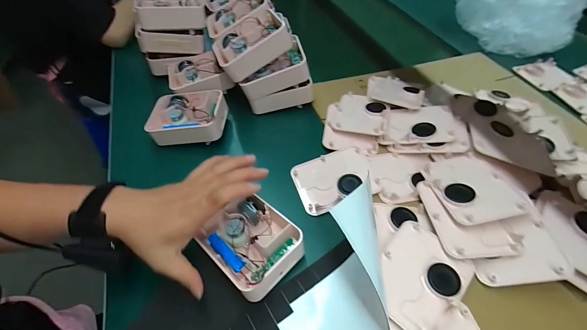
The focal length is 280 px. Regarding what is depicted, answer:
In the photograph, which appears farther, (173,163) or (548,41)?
(548,41)

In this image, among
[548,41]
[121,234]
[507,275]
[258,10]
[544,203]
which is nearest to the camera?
[121,234]

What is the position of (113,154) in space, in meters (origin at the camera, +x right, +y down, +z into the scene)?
(-0.339, -0.020, 0.530)

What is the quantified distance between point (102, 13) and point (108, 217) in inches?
24.60

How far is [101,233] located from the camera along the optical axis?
0.997 feet

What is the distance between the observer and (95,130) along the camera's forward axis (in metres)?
1.026

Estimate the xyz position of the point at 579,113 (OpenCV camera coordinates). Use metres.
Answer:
(0.594, -0.107, 0.584)

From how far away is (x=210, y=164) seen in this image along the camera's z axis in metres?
0.351

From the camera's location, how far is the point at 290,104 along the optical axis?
543 mm

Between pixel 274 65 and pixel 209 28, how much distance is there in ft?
0.539

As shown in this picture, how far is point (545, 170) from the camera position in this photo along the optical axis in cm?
42.5

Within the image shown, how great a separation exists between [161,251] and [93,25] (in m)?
0.676

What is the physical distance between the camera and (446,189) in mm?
406

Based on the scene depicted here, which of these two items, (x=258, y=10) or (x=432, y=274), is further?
(x=258, y=10)

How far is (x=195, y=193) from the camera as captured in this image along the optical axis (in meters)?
0.314

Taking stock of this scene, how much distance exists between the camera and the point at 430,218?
15.77 inches

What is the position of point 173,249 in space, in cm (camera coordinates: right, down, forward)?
(-12.9, 9.1, 30.2)

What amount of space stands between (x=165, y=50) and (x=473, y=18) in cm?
79.3

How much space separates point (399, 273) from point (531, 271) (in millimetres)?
152

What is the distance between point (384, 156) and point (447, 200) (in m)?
0.123

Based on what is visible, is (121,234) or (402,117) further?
(402,117)

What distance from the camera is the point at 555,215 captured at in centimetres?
38.1

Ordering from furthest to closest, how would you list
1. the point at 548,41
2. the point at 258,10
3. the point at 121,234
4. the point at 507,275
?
the point at 548,41, the point at 258,10, the point at 507,275, the point at 121,234
